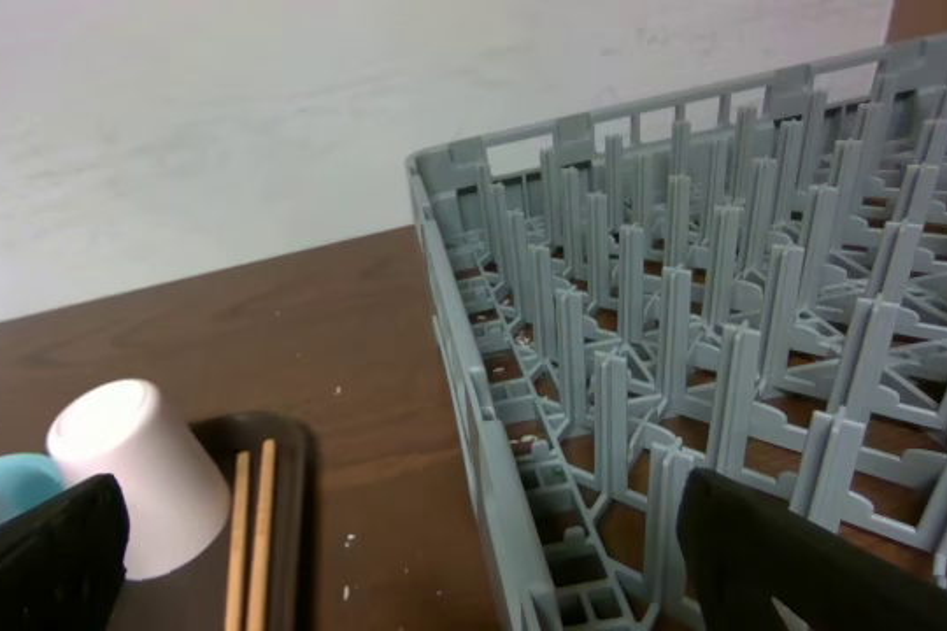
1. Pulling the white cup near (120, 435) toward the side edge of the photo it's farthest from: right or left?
right
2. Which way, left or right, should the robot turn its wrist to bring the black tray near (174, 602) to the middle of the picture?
left
